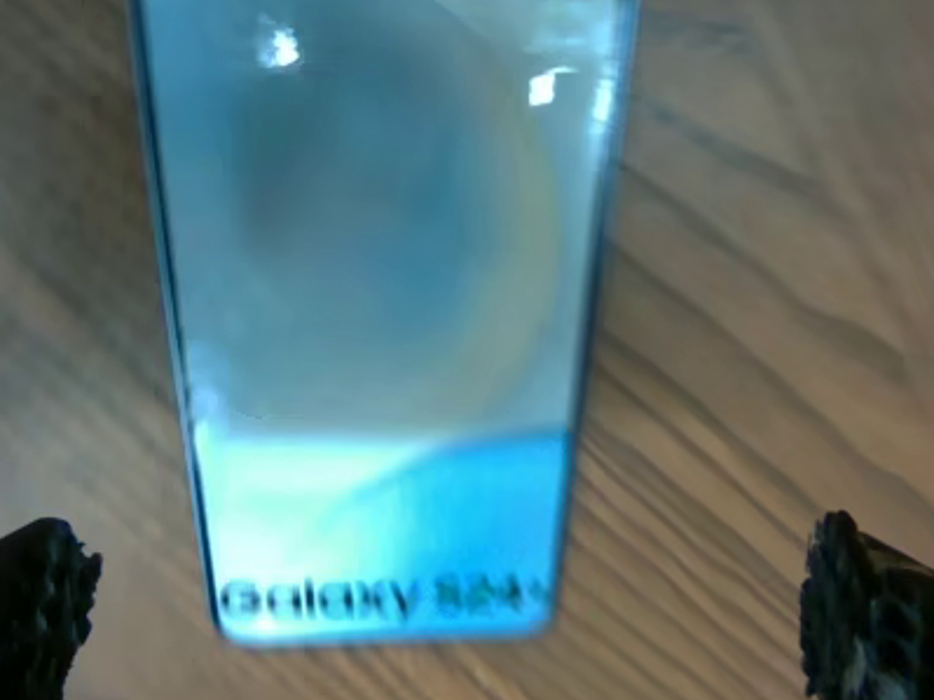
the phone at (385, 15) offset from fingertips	1.0 centimeters left, 6.0 centimeters up, 4.8 centimeters forward.
